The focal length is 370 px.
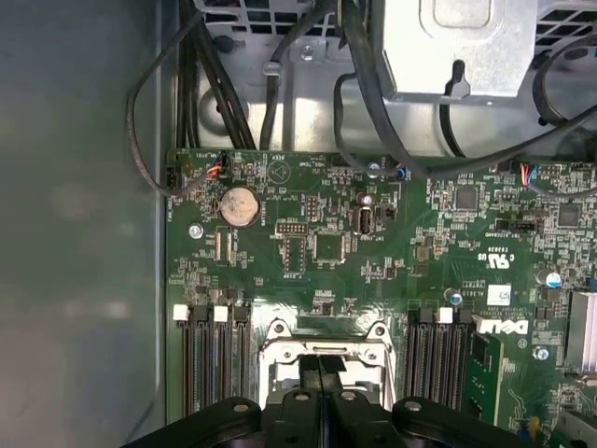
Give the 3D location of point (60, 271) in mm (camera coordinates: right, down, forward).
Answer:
(-72, 13, 112)

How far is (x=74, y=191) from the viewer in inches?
4.62

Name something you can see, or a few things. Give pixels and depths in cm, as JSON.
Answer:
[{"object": "motherboard", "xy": [316, 242], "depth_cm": 20.4}]

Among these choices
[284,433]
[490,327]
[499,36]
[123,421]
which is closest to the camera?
[284,433]

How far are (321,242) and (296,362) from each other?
67 millimetres

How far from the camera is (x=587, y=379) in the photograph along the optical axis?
8.28 inches

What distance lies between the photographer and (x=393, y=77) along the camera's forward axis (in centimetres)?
11.7

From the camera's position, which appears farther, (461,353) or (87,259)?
(461,353)

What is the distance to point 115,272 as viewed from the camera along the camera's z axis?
0.150 metres

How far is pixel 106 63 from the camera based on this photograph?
13.7 centimetres

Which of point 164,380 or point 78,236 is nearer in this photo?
point 78,236

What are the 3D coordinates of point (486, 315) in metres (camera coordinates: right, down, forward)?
(0.108, 0.049, 0.208)

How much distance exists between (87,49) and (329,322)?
16.6 cm

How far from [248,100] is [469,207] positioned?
13.8 cm

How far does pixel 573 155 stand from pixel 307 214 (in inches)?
6.19

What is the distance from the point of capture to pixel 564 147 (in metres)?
0.209

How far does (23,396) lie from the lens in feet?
0.320

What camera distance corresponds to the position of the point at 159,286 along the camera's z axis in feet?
0.655
